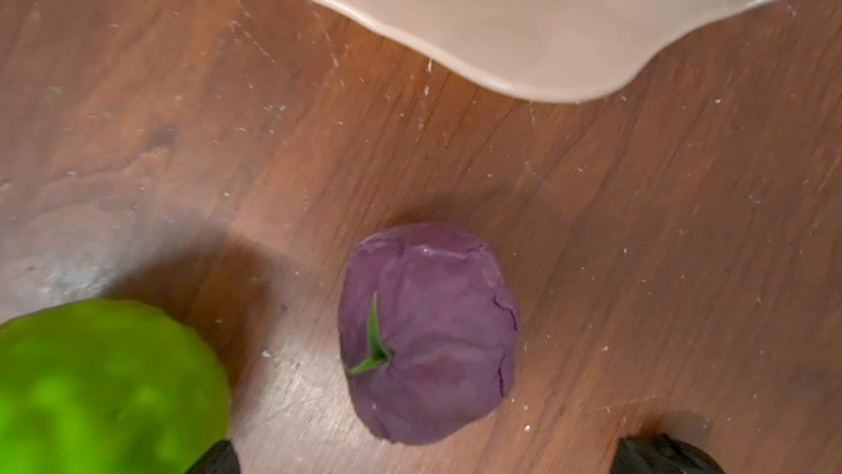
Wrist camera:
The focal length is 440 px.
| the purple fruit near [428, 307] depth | 10.9 cm |
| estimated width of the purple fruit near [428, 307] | 4.8 cm |
